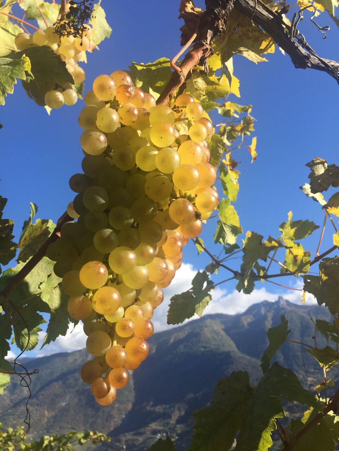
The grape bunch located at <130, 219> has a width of 85 millimetres.
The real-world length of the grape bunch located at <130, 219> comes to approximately 196 millimetres.
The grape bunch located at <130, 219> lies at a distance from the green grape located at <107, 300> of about 51 millimetres.
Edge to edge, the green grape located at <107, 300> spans 16 millimetres.
